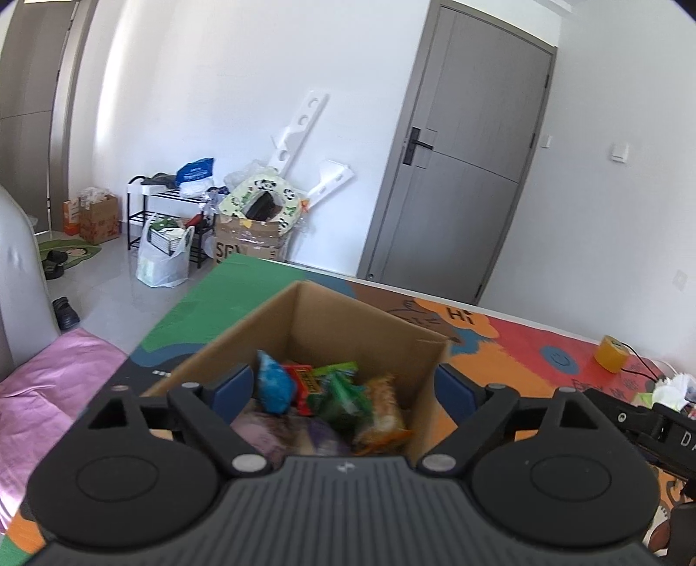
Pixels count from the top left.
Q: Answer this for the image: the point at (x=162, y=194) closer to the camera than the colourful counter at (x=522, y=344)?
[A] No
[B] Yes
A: [A]
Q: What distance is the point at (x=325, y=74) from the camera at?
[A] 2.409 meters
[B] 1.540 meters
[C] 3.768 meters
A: [B]
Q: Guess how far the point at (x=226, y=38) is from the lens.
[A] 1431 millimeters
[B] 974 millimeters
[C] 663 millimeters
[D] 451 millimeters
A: [A]
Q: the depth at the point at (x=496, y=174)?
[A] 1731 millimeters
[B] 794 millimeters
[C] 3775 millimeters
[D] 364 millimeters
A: [A]
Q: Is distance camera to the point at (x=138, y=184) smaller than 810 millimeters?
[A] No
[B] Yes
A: [A]
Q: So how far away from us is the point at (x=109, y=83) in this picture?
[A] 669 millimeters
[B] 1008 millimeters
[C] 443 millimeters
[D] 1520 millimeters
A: [D]
